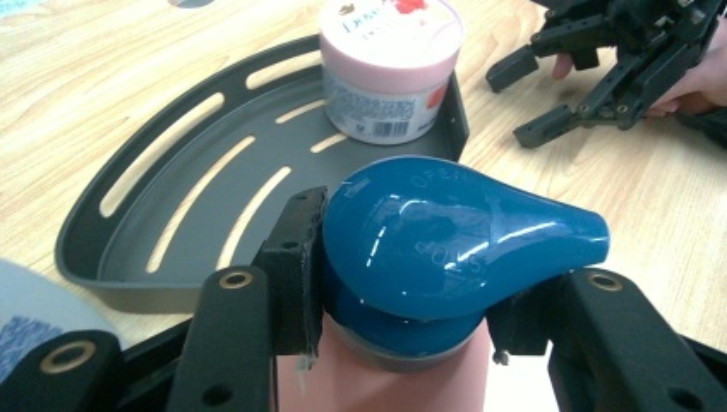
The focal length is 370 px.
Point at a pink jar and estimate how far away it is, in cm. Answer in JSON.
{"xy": [390, 66], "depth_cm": 22.0}
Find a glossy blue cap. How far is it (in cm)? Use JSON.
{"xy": [444, 239], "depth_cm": 7.4}
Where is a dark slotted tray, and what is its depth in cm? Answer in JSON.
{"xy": [129, 258], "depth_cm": 22.0}
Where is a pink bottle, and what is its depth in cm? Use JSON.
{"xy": [386, 381], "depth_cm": 9.1}
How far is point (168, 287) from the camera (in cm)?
17.5
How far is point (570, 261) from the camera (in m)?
0.07
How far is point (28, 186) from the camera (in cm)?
24.3
